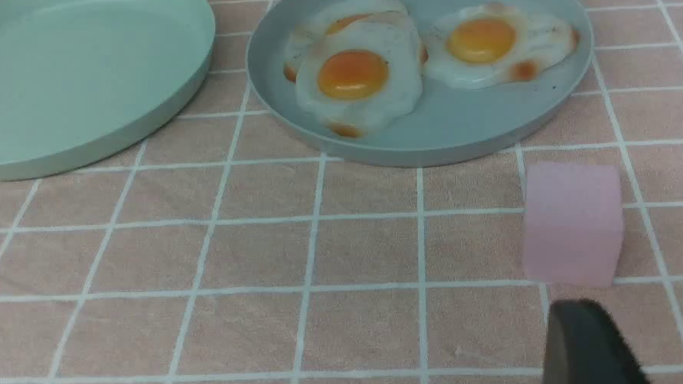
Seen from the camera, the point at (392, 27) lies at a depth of 40cm.
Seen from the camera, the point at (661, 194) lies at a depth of 30cm.
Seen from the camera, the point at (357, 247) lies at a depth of 30cm.
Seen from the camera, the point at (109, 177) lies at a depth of 36cm.
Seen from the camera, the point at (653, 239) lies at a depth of 29cm.
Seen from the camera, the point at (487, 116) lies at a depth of 35cm.
